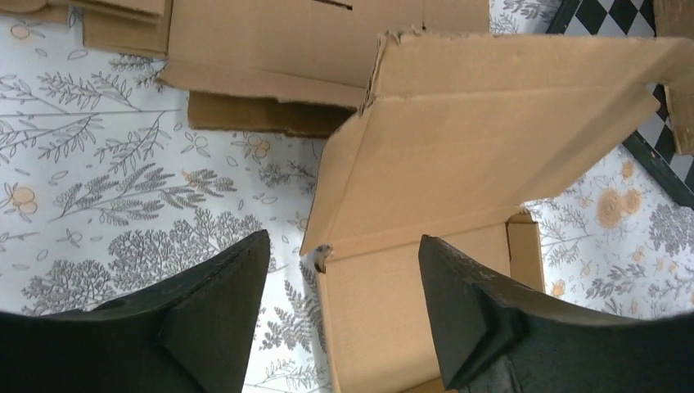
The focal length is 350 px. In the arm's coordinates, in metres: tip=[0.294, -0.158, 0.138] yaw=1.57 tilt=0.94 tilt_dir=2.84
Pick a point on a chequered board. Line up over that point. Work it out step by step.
Chequered board: pixel (615, 18)
Spot straight below the gripper: (283, 227)
Gap right in the picture ≈ 0.345 m
Gap up in the picture ≈ 0.214 m
Picture right, in the arm's axes = (cos(yaw), sin(yaw)) = (cos(1.57), sin(1.57)) = (0.001, 1.000)
Picture up, in the arm's axes = (-sin(yaw), cos(yaw)) = (-1.000, 0.001)
Move = gap right × picture right + gap up × picture up = 0.345 × (0.001, 1.000) + 0.214 × (-1.000, 0.001) = (-0.214, 0.345) m
New position = tip + move = (0.294, -0.158) + (-0.214, 0.345) = (0.080, 0.187) m
Length of the move = √((-0.214)² + 0.345²) = 0.406 m
Already lined up (within 0.02 m)? 0.406 ≥ 0.02, so no
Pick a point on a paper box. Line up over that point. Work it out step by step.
Paper box: pixel (119, 34)
Spot straight below the gripper: (283, 227)
Gap right in the picture ≈ -0.105 m
Gap up in the picture ≈ 0.121 m
Picture right, in the arm's axes = (cos(yaw), sin(yaw)) = (cos(1.57), sin(1.57)) = (0.001, 1.000)
Picture up, in the arm's axes = (-sin(yaw), cos(yaw)) = (-1.000, 0.001)
Move = gap right × picture right + gap up × picture up = -0.105 × (0.001, 1.000) + 0.121 × (-1.000, 0.001) = (-0.121, -0.105) m
New position = tip + move = (0.294, -0.158) + (-0.121, -0.105) = (0.173, -0.263) m
Length of the move = √((-0.121)² + (-0.105)²) = 0.160 m
Already lined up (within 0.02 m)? 0.160 ≥ 0.02, so no
